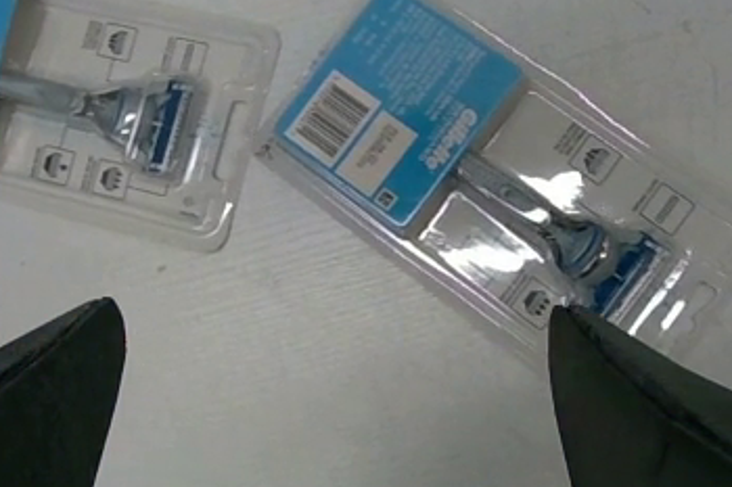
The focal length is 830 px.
Question: With the blue printed card @ 400,97 in the right hand and the barcode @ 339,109 in the left, each pinched across its width, which hand has the larger gap between its fingers, left arm or right arm?
Answer: right arm

Question: Would recording the width of the barcode in place of the width of the blue printed card @ 400,97 underestimate or overestimate the true width of the blue printed card @ 400,97?
Answer: underestimate

